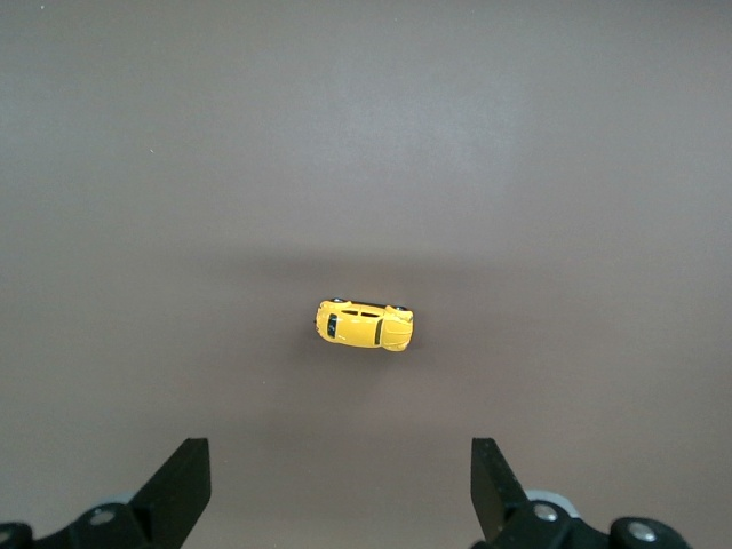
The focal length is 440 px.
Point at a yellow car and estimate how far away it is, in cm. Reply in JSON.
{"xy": [347, 323], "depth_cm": 46.3}
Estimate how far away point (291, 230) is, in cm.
48.2
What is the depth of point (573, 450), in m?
0.522
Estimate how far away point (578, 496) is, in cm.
53.4
